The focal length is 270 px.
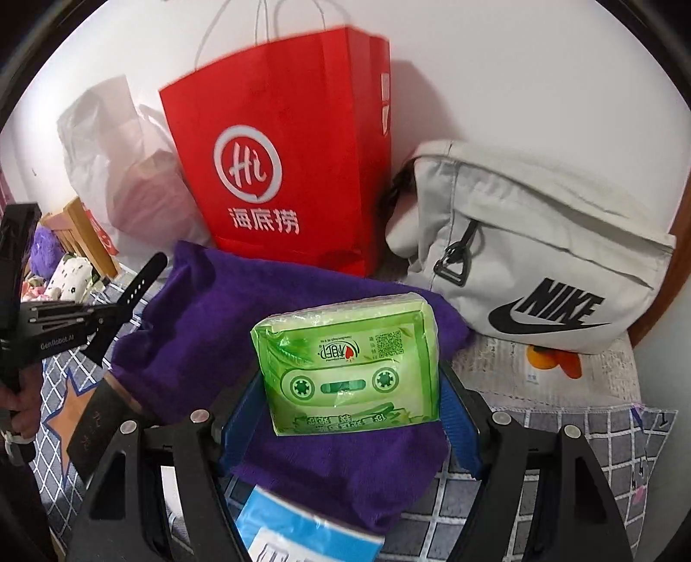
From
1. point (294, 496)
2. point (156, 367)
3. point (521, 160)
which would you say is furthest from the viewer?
point (156, 367)

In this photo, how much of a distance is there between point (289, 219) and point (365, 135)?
113 millimetres

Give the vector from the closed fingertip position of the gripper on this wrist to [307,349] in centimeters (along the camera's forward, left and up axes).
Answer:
(-3.3, 1.7, 1.6)

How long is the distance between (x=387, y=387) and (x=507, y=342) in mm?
224

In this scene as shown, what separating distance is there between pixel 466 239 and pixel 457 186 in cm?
4.7

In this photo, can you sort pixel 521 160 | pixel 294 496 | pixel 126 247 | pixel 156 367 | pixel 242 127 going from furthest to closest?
pixel 126 247
pixel 156 367
pixel 242 127
pixel 521 160
pixel 294 496

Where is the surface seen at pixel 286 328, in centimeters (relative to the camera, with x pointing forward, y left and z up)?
(9.7, 2.4, -1.3)

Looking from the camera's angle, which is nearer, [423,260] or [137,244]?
[423,260]

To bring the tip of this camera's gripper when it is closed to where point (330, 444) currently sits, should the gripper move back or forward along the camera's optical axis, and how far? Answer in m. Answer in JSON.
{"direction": "forward", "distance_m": 0.065}

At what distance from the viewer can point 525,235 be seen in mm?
181

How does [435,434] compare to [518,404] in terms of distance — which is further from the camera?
[518,404]

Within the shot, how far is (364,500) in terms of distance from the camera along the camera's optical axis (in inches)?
5.48

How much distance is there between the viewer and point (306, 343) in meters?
0.096

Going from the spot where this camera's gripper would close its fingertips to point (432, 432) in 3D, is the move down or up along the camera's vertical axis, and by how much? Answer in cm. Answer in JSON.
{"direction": "down", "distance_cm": 6.7}

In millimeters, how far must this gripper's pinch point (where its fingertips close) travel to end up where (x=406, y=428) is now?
96

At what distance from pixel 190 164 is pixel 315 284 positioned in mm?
211

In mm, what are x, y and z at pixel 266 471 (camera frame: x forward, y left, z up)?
(166, 66, -138)

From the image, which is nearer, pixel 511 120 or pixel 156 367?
pixel 511 120

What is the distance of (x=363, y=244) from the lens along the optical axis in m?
0.264

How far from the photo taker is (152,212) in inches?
10.74

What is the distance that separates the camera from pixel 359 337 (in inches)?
3.73

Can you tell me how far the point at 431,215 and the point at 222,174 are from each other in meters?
0.217

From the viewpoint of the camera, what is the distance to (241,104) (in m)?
0.176

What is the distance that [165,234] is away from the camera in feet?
0.980

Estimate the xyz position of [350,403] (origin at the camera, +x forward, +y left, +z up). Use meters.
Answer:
(0.095, 0.000, -0.042)

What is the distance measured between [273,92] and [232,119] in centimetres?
5.1

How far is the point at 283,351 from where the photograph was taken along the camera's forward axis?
0.097 m
